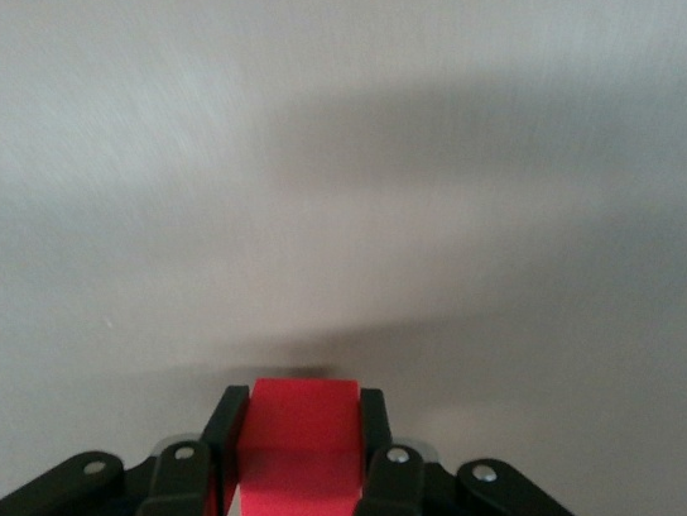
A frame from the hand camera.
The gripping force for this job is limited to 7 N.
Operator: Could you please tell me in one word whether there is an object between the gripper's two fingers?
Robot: Yes
Operator: Quick one: depth of the surface at column 308, row 72? Report lengths in metres. A rough figure will do.
Robot: 0.16
Operator: the depth at the red cube near column 297, row 457? Report lengths in metres. A rough figure will do.
Robot: 0.13
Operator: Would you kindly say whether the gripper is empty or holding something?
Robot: The gripper is holding something.
Operator: Give me the depth of the surface at column 370, row 350. Report lengths in metres. A rough figure will do.
Robot: 0.19
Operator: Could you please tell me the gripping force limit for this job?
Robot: The gripping force limit is 7 N.
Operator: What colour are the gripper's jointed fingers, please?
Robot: Black
